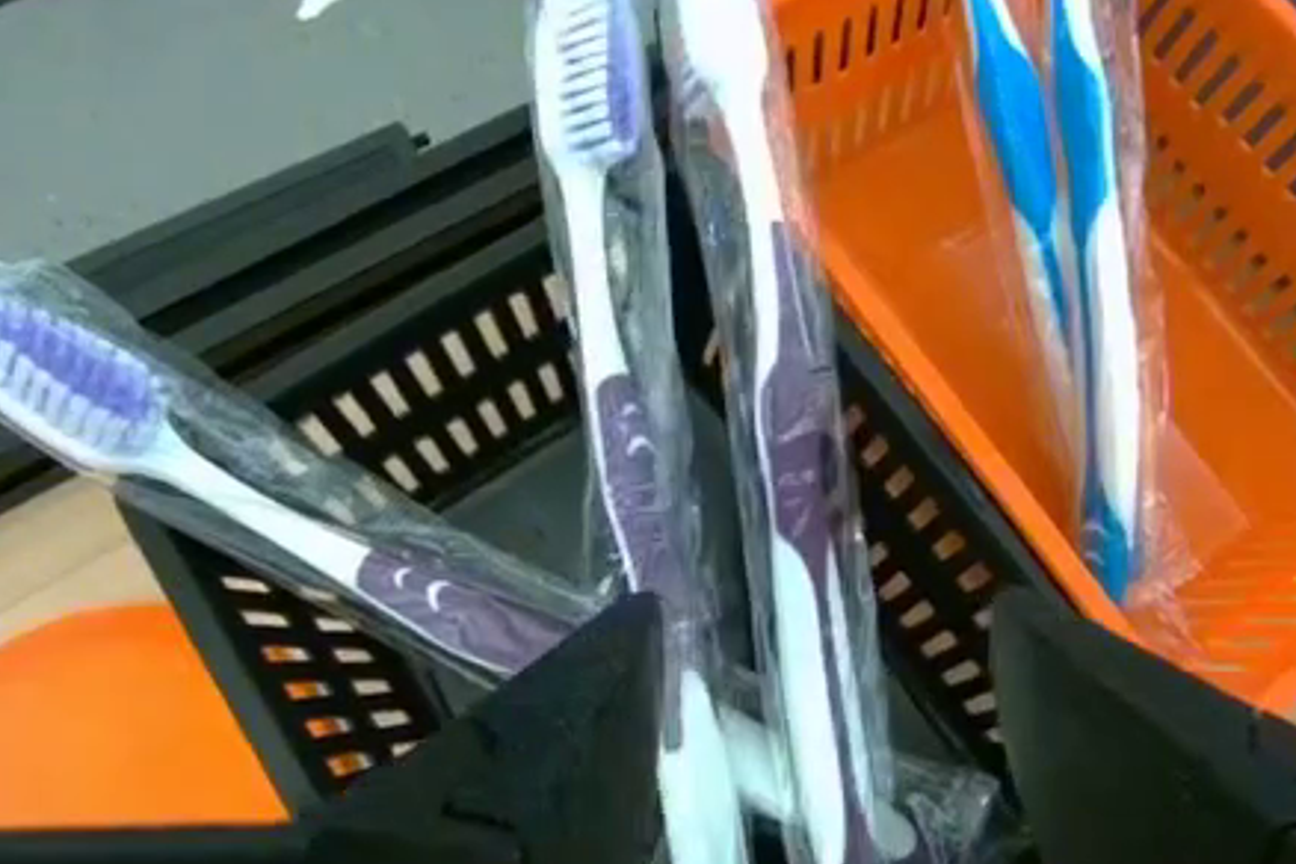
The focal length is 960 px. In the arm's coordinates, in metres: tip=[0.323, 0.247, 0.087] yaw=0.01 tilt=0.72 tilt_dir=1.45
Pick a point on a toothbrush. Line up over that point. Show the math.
Toothbrush: at (590, 63)
Spot straight below the gripper: (768, 678)
Offset right in the image ≈ -0.031 m
Offset up in the image ≈ 0.092 m
Image right, in the arm's axes = (cos(yaw), sin(yaw)) = (cos(0.01), sin(0.01)) = (1.000, 0.010)
Image up, in the arm's axes = (-sin(yaw), cos(yaw)) = (-0.010, 1.000)
Move = offset right × image right + offset up × image up = -0.031 × (1.000, 0.010) + 0.092 × (-0.010, 1.000) = (-0.032, 0.092) m
Target = tip + move = (0.323, 0.247) + (-0.032, 0.092) = (0.291, 0.339) m
Length of the move = √((-0.032)² + 0.092²) = 0.097 m
Lined up already (within 0.02 m)? 0.097 ≥ 0.02, so no
